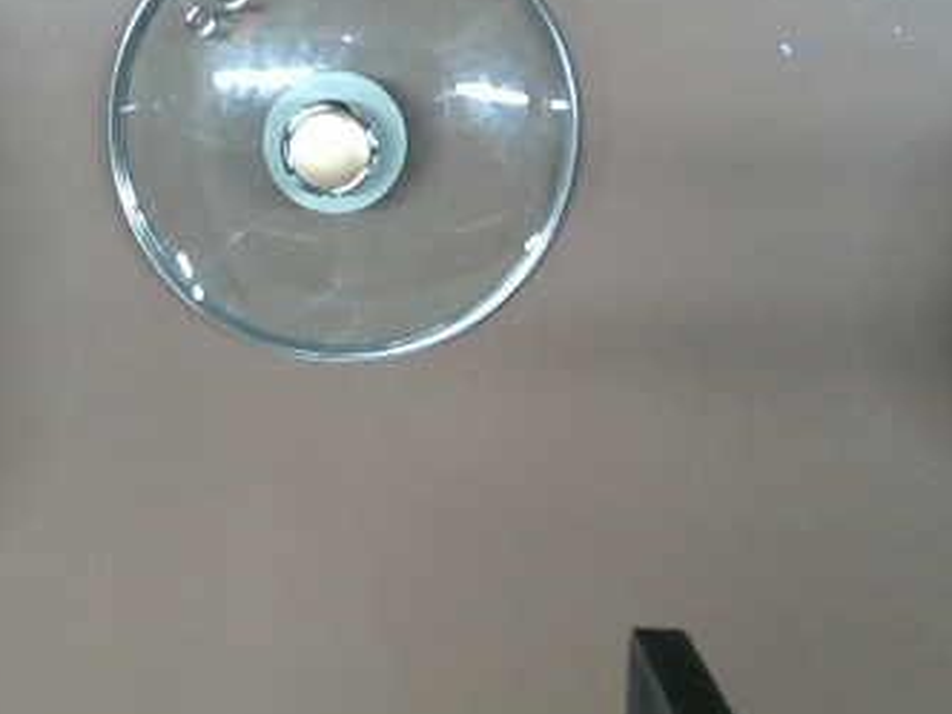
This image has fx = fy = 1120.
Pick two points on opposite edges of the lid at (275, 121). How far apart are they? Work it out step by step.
True span ≈ 24.0 cm
Endpoints: (113, 108), (573, 146)
Span in the image = √((573 - 113)² + (146 - 108)²) = 462 px
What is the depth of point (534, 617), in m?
0.64
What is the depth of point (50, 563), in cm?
64.1
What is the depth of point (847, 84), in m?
0.56
